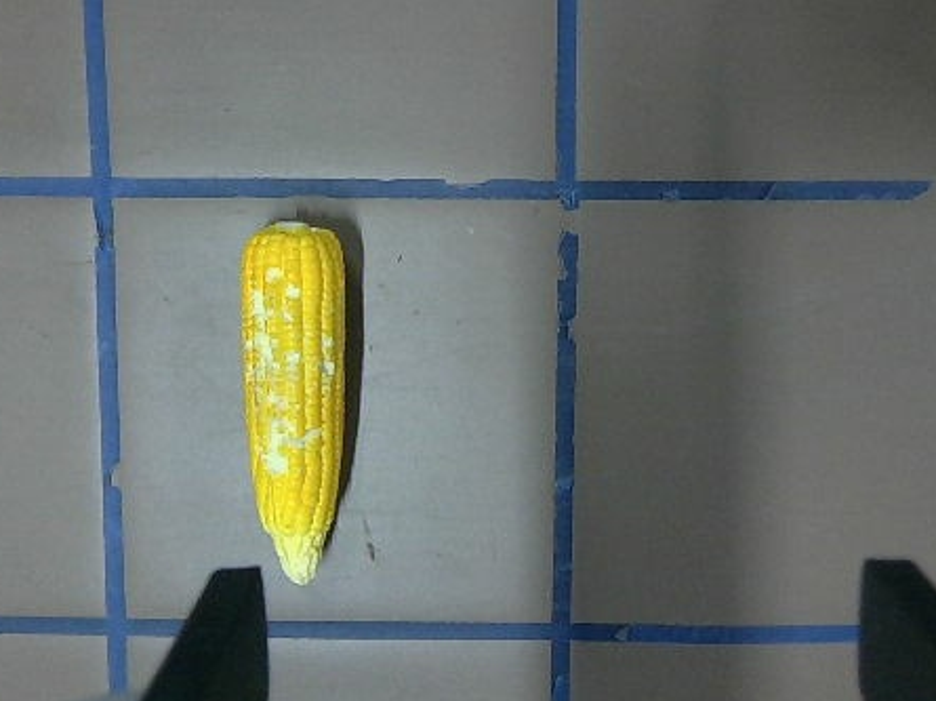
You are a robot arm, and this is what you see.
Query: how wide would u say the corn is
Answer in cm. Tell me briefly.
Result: Around 4.6 cm across.
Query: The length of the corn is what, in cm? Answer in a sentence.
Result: My estimate is 18.5 cm.
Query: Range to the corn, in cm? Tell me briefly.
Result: Looks like 46.3 cm.
